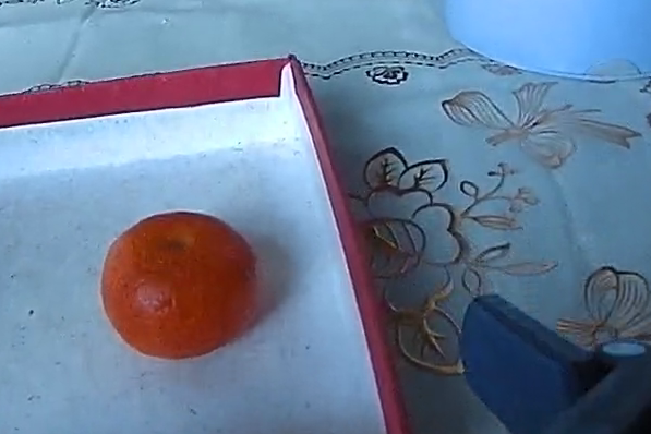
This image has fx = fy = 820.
Prompt: To centre the orange at (179, 292) in the shot, which way should the camera pan, right or left?
Response: Left.

Prompt: To tow the orange at (179, 292) toward the nearer side edge of the picture, do you pull it left?
Response: Yes.

